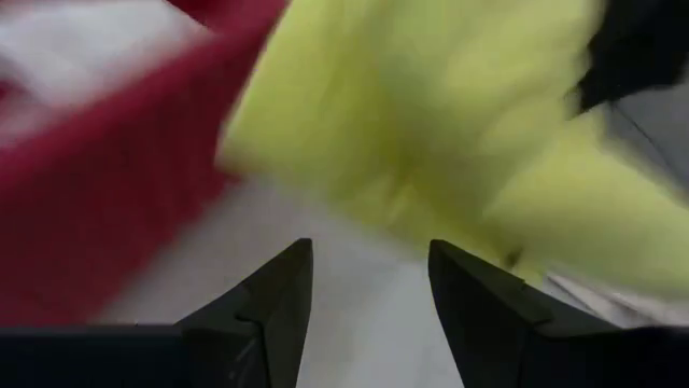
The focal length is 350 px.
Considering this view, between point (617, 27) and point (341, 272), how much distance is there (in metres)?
0.317

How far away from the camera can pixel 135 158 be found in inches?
8.06

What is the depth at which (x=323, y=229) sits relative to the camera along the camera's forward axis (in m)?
0.416

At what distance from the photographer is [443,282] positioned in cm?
9.4

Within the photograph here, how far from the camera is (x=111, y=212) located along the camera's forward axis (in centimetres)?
22.2

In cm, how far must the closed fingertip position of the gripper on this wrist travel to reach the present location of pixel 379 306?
29.4

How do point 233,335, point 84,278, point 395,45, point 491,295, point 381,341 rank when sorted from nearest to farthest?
point 233,335 < point 491,295 < point 395,45 < point 84,278 < point 381,341

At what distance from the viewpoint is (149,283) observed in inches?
13.18

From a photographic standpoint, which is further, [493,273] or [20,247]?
[20,247]

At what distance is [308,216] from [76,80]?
255 mm

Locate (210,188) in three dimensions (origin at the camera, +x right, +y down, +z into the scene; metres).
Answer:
(-0.129, -0.009, 0.327)

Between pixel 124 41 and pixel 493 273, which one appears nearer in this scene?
pixel 493 273

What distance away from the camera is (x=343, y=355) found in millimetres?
346

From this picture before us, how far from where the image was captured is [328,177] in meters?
0.124

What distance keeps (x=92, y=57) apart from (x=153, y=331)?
0.371m

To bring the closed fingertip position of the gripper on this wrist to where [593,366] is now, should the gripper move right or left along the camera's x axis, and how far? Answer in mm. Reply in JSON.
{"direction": "right", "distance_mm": 23}

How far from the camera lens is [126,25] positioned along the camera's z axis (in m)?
0.337

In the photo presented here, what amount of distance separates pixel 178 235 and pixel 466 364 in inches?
12.83

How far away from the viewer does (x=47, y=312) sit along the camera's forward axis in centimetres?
23.9

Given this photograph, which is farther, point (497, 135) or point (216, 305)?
point (497, 135)

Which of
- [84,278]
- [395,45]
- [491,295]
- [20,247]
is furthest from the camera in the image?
[84,278]

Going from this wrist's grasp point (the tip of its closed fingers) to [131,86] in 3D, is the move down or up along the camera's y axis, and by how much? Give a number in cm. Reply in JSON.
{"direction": "up", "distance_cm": 7.4}

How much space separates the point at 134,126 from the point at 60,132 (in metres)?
0.037

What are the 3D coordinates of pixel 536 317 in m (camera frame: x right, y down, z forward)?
(0.034, 0.021, 0.062)

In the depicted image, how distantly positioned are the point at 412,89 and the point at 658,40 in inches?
4.81

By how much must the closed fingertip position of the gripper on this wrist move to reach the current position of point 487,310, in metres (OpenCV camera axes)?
(0.019, 0.005, -0.037)

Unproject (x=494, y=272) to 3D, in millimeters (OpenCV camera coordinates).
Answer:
(35, 18, 82)
